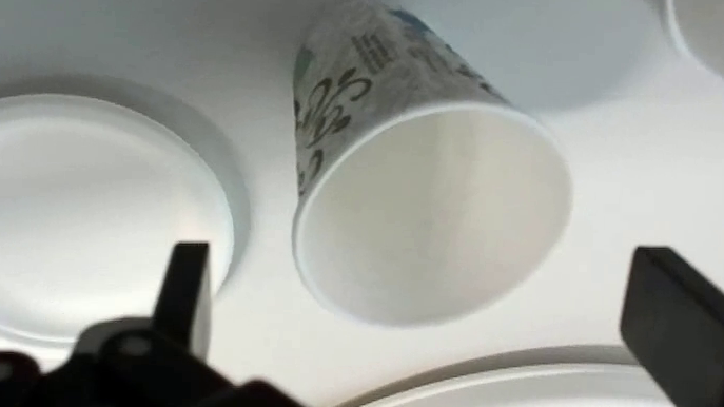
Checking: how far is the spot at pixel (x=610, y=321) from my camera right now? around 46.9 cm
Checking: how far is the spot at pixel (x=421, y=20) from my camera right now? around 30.2 cm
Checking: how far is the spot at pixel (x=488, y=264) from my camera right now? around 26.8 cm
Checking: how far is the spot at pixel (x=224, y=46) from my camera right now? around 31.5 cm
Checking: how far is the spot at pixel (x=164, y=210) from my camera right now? around 35.3 cm
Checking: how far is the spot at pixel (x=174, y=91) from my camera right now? around 32.1 cm
